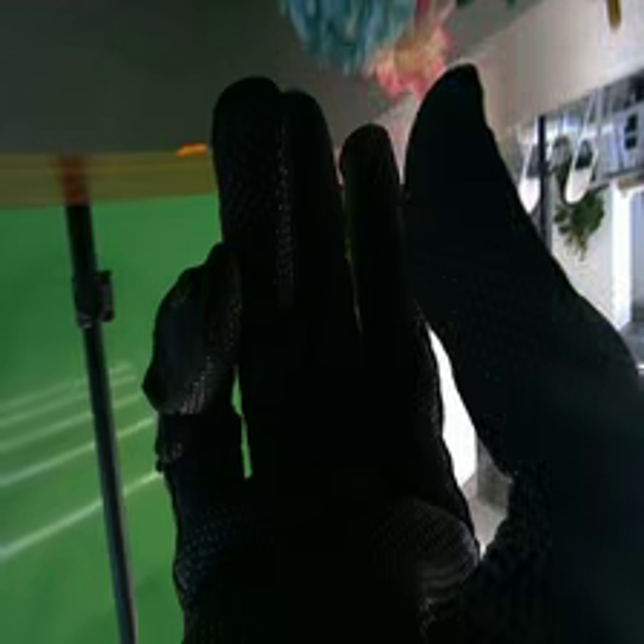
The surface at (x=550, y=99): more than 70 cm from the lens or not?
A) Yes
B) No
B
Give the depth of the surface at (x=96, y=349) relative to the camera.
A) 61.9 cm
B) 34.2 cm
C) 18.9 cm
B
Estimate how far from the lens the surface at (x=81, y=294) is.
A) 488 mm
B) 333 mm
B
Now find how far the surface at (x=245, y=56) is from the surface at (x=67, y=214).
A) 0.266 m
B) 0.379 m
A
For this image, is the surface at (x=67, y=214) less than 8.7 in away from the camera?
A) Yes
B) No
B
